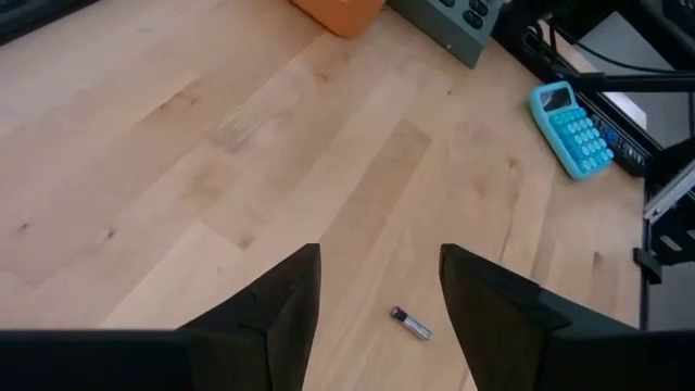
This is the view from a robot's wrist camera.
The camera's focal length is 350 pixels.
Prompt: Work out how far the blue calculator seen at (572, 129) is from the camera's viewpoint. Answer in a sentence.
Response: The scene depth at the blue calculator seen at (572, 129) is 0.53 meters.

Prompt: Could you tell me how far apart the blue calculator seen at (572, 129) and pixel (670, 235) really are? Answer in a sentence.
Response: Between the blue calculator seen at (572, 129) and pixel (670, 235), the distance is 0.36 meters.

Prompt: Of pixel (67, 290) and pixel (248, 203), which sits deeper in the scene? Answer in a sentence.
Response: Of pixel (67, 290) and pixel (248, 203), the camera is farther from pixel (248, 203).

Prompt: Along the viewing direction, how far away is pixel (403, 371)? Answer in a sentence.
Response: In this image, the depth of pixel (403, 371) is roughly 0.31 meters.

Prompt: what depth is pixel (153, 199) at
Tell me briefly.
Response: The z-distance from the camera to pixel (153, 199) is 0.28 meters.

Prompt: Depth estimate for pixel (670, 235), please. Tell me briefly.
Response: Along the camera's viewing axis, pixel (670, 235) is 0.67 meters out.

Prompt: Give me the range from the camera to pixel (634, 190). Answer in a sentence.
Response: The estimated depth of pixel (634, 190) from the camera is 0.59 meters.

